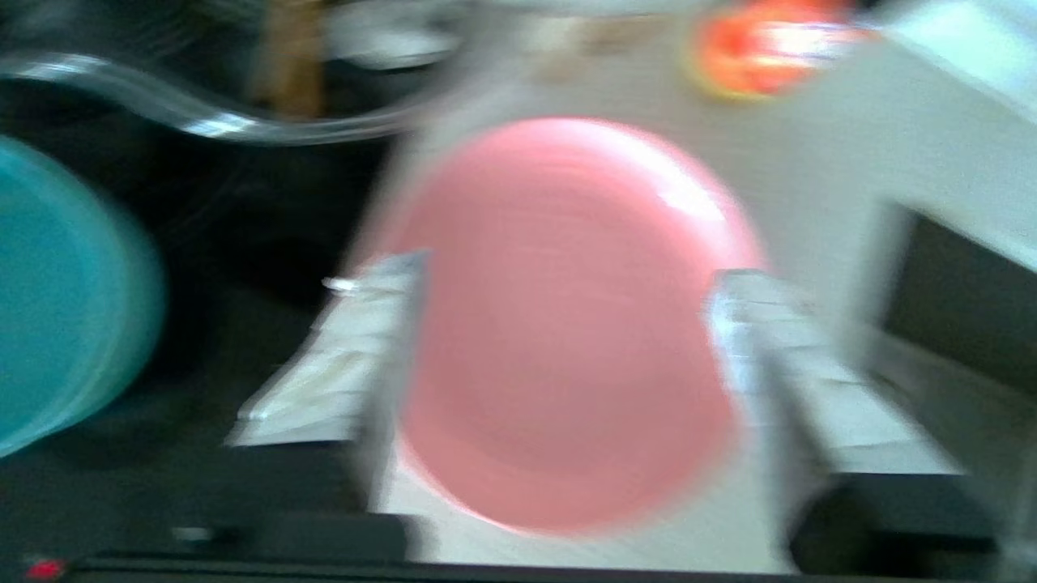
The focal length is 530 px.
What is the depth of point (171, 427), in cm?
22.0
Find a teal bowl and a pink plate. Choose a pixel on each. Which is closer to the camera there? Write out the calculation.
Teal bowl: pixel (81, 270), depth ≈ 22.4 cm
Pink plate: pixel (581, 227), depth ≈ 26.2 cm
Compare the depths: 22.4 < 26.2
Closer: teal bowl
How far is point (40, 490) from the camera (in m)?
0.207
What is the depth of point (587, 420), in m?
0.259
